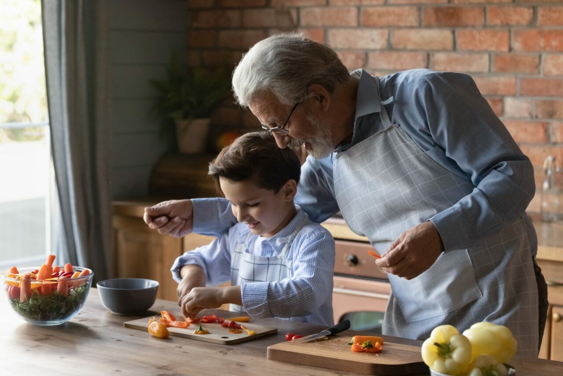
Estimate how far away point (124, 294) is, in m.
2.724
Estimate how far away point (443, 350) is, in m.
2.239
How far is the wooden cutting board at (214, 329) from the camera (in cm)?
259.0
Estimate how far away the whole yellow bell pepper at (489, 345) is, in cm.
226.7
